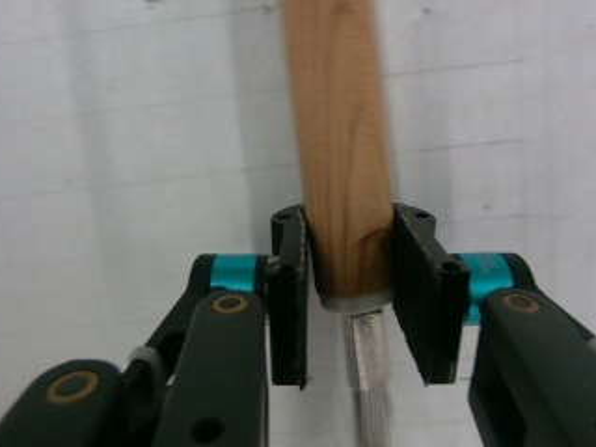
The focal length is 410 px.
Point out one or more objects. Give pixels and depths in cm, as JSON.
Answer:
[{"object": "handle", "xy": [339, 112], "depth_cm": 8.1}]

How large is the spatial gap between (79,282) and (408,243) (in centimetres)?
8.8

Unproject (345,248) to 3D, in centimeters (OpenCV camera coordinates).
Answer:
(1.0, 0.5, 8.6)

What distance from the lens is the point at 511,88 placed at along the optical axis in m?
0.095

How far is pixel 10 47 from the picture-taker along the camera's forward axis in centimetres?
10.1

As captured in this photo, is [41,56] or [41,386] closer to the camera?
[41,386]

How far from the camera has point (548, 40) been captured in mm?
93

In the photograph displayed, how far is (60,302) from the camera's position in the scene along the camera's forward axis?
0.369ft

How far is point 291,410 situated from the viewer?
0.117 metres

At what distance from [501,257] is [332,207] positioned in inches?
1.34

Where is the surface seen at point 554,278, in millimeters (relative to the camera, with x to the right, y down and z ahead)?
(67, 14, 103)

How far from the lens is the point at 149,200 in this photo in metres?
0.105

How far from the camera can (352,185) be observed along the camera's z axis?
83 mm

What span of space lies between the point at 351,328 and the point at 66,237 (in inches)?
3.09

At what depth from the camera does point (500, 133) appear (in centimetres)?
9.7

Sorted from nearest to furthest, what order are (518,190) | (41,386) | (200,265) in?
(41,386)
(200,265)
(518,190)

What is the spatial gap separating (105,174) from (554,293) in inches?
4.75
